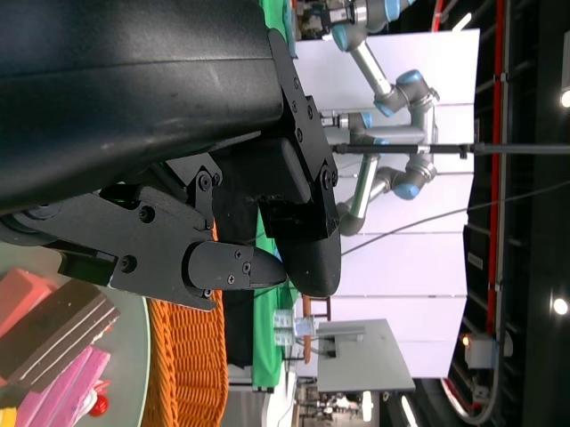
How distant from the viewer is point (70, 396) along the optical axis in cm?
23.4

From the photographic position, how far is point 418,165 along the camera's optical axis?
175.0cm

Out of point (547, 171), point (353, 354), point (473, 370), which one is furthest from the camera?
point (473, 370)

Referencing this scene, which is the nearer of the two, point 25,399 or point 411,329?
point 25,399

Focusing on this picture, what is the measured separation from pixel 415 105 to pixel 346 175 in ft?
1.869

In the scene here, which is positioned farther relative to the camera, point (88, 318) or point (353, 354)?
point (353, 354)

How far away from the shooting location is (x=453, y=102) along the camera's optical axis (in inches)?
78.22

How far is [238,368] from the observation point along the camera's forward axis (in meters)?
0.996

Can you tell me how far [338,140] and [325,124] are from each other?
260mm

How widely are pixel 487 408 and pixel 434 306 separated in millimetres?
3804

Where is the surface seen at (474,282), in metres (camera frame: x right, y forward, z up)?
(2.890, 5.445, -1.073)

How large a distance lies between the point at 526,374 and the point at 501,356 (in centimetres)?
51.9

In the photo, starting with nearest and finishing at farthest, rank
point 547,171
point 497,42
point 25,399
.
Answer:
point 25,399
point 547,171
point 497,42

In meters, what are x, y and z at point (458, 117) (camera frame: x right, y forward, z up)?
(0.975, 2.013, 0.563)

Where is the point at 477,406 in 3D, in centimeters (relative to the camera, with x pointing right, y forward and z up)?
(282.6, 519.4, -291.4)

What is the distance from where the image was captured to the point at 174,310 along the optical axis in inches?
18.79

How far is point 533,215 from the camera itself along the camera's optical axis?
3870mm

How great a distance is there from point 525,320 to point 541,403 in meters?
0.915

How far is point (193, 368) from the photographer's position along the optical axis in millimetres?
486

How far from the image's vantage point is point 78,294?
0.228 metres

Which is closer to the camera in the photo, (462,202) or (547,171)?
(462,202)

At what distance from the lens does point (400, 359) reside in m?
1.409

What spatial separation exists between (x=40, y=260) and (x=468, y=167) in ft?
7.164
